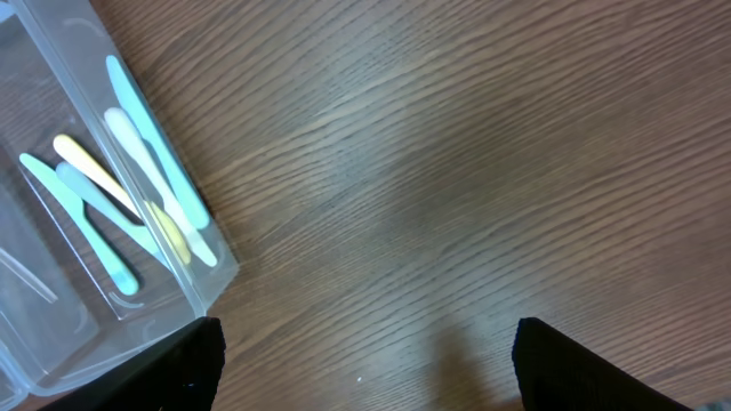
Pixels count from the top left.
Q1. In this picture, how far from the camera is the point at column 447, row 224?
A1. The scene depth at the point at column 447, row 224 is 34.9 cm.

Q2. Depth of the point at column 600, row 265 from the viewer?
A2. Looking through the camera, the point at column 600, row 265 is about 34.3 cm away.

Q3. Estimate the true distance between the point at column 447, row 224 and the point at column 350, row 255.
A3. The point at column 447, row 224 and the point at column 350, row 255 are 9.8 cm apart.

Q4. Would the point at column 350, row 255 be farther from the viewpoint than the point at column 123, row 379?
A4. Yes.

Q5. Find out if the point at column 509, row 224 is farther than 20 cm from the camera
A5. Yes.

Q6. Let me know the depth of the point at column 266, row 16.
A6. The depth of the point at column 266, row 16 is 32.2 cm.

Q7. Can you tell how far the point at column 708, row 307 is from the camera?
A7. The z-distance from the camera to the point at column 708, row 307 is 34.3 cm.

